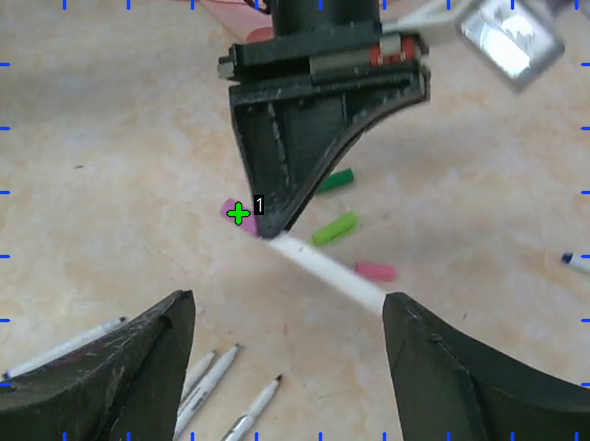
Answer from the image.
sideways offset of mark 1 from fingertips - left by 1.4 in
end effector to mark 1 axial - 4.7 in
